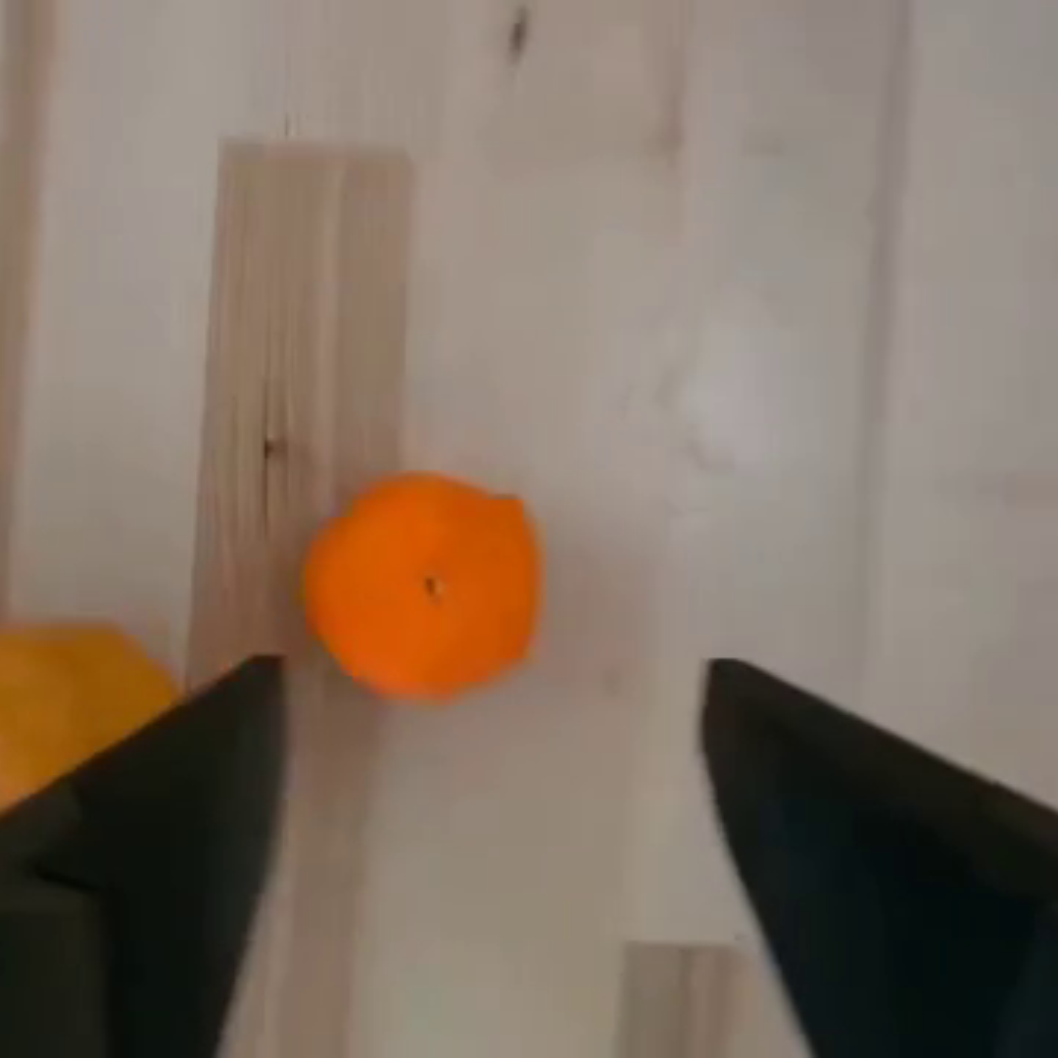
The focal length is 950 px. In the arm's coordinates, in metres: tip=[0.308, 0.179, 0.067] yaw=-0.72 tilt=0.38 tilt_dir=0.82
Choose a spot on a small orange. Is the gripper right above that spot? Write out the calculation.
Small orange: pixel (424, 583)
Spot straight below the gripper: (472, 654)
Gap right in the image ≈ -0.008 m
Gap up in the image ≈ 0.012 m
Image right, in the arm's axes = (cos(yaw), sin(yaw)) = (cos(-0.72), sin(-0.72)) = (0.752, -0.659)
Image up, in the arm's axes = (-sin(yaw), cos(yaw)) = (0.659, 0.752)
Move = gap right * image right + gap up * image up = -0.008 * (0.752, -0.659) + 0.012 * (0.659, 0.752) = (0.002, 0.014) m
Goal = tip + move = (0.308, 0.179) + (0.002, 0.014) = (0.310, 0.193) m
Distance to move = sqrt(0.002^2 + 0.014^2) = 0.014 m
Lined up (within 0.02 m)? 0.014 < 0.02, so yes
